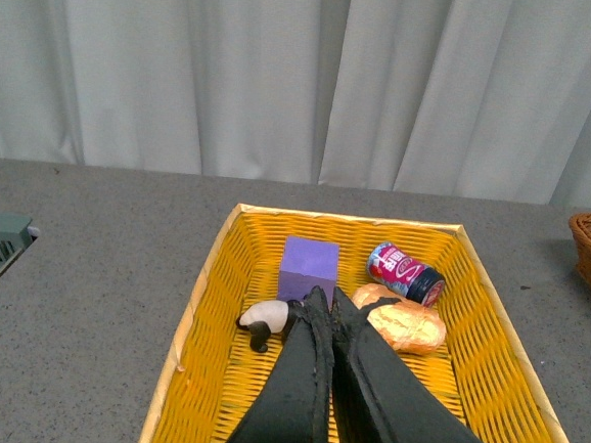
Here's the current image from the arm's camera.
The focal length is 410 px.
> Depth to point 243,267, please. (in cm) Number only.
48.4
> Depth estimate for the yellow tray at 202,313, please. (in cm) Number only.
37.2
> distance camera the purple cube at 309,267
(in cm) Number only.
41.3
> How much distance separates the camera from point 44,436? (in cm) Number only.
32.1
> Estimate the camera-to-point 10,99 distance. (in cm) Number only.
63.4
